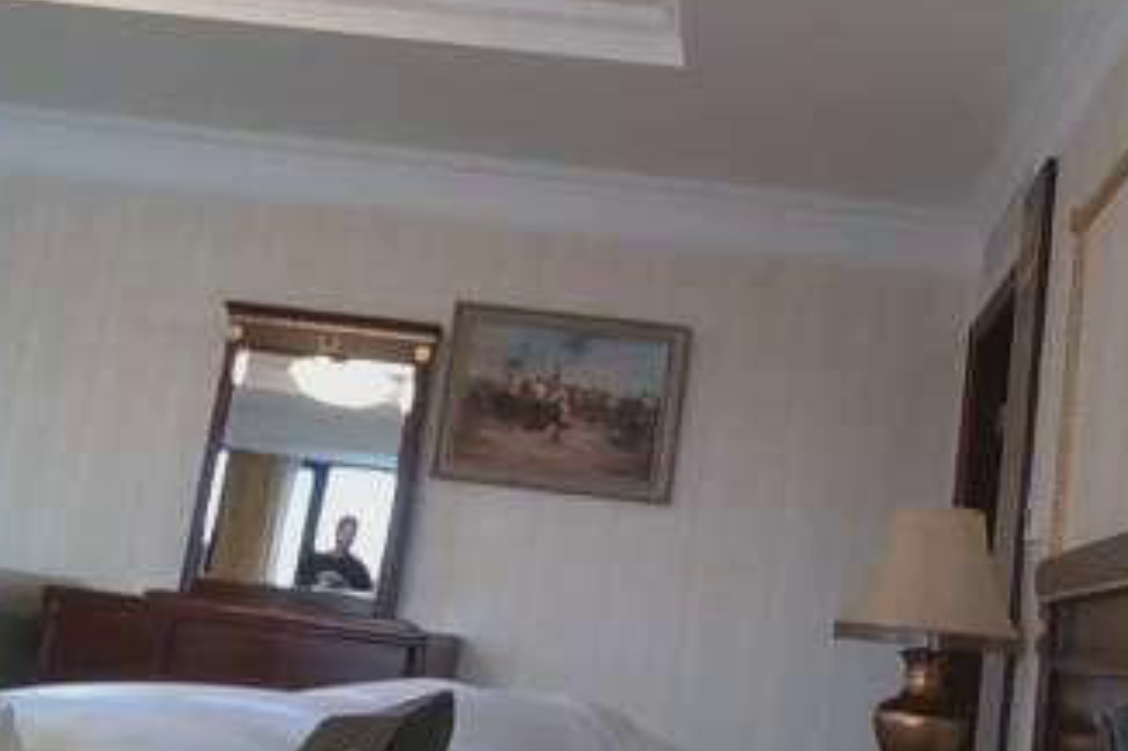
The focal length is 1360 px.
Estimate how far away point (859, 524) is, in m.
4.446
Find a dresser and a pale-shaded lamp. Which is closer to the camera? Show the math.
Dresser: pixel (233, 638), depth ≈ 395.4 cm
Pale-shaded lamp: pixel (932, 596), depth ≈ 299.9 cm
Comparison: 299.9 < 395.4
Answer: pale-shaded lamp
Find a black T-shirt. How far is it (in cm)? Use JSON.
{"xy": [333, 569], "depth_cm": 442.5}
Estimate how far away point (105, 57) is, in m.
4.142
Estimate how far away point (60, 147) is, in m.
4.725
